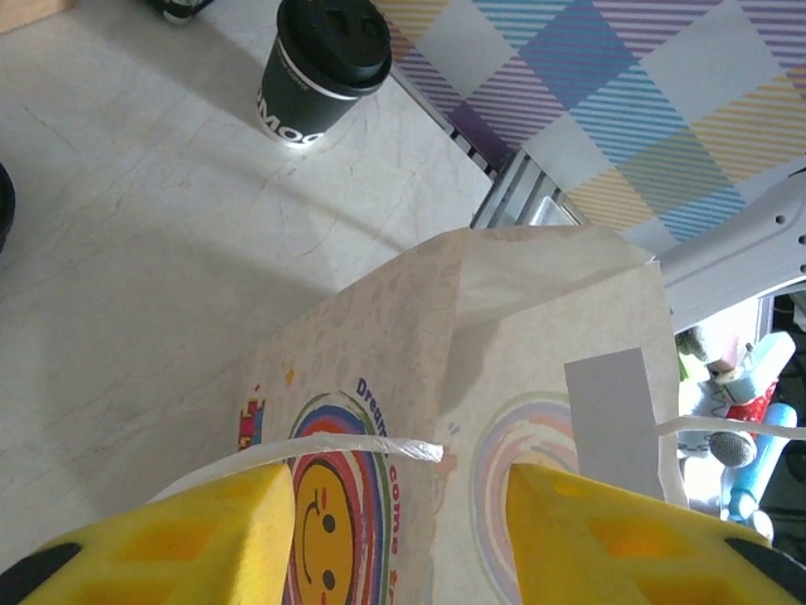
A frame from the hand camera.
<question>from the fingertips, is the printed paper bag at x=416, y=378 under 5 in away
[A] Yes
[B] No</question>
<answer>A</answer>
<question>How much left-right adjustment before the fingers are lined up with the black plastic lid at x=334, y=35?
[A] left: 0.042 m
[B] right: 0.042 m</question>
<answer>A</answer>
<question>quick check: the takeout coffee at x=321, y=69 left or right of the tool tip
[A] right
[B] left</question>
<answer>B</answer>
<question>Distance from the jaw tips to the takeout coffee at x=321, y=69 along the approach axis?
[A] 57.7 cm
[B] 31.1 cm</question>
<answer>B</answer>
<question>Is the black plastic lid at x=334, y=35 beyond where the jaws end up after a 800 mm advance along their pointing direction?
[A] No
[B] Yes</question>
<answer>A</answer>
